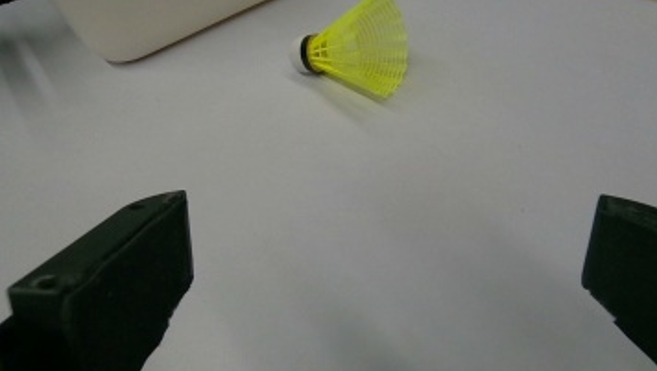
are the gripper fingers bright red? No, they're dark, nearly black.
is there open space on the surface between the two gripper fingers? Yes, the surface between the fingers is clear.
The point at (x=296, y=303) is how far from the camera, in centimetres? 17.9 centimetres
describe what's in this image A yellow shuttlecock lies on a white surface near the corner of a pale object, with two dark gripper fingers at the left and right edges.
